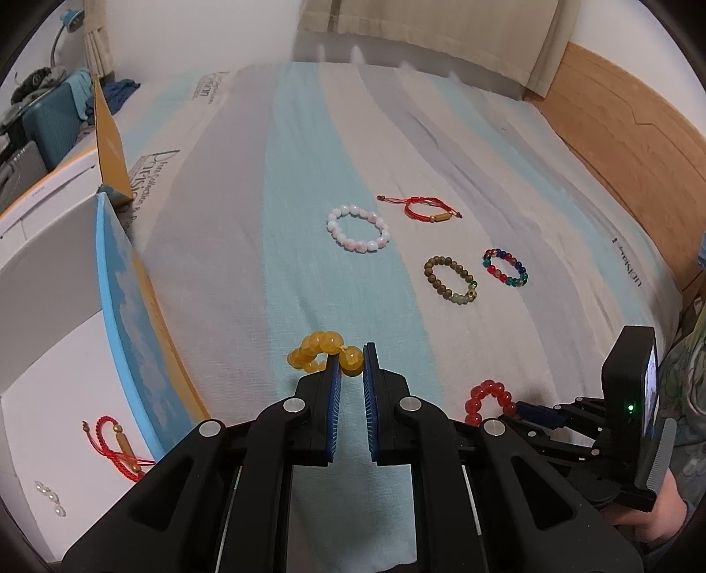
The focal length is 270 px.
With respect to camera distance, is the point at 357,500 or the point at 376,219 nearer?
the point at 357,500

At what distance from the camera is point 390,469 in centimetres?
17.4

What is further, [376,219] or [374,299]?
[376,219]

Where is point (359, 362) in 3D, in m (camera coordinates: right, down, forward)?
(0.004, 0.030, 0.109)

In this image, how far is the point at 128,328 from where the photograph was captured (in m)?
0.104

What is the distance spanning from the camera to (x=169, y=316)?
0.211 m

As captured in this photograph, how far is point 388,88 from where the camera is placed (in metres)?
0.709

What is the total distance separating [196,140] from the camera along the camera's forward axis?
415 mm

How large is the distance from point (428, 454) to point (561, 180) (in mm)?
882

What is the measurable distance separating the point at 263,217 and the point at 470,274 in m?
0.248

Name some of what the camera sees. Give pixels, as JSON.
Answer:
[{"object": "wooden headboard", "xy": [618, 146]}, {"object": "brown bead bracelet", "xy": [448, 280]}, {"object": "red cord bracelet", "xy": [424, 210]}, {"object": "yellow bead bracelet", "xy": [318, 348]}, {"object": "open white box", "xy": [53, 353]}, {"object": "white bead bracelet", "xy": [358, 234]}]

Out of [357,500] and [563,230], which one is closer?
[357,500]

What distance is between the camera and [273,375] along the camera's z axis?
0.202 meters

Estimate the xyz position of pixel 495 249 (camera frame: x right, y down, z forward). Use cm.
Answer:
(19.2, -5.3, 32.2)

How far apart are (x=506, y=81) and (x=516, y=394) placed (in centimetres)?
153.7

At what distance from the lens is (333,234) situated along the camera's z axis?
0.290 metres

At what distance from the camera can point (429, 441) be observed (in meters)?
0.059

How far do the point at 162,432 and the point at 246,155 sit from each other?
0.429m
